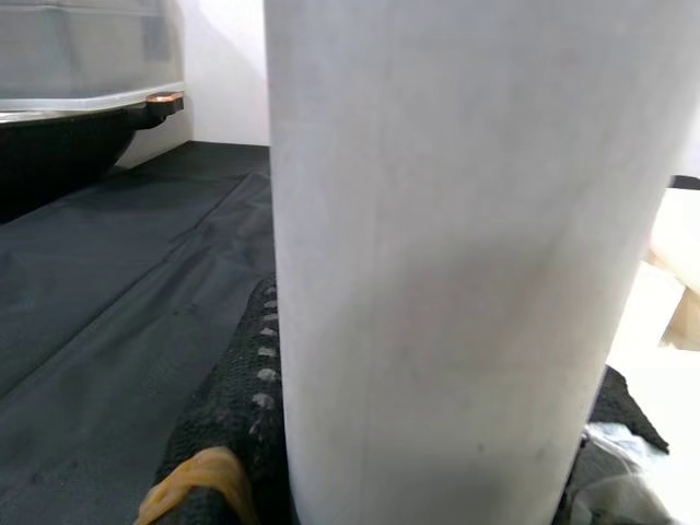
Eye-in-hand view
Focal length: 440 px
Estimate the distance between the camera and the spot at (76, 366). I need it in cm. 23.2
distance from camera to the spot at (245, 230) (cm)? 39.6
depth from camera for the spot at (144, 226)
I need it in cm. 39.1
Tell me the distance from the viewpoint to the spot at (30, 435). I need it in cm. 19.4
